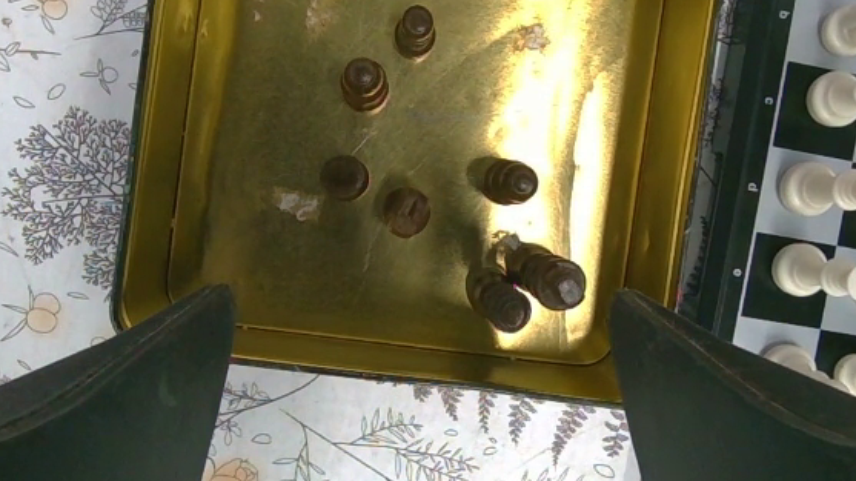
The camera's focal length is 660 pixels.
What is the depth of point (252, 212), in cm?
23.9
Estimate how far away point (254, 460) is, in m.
0.247
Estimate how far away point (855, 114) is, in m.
0.231
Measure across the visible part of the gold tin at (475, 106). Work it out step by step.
True size: about 16.8 cm
Opposite edges: (146, 66), (696, 134)
Size in pixels = sqrt((696 - 146)^2 + (134 - 66)^2) = 554 px
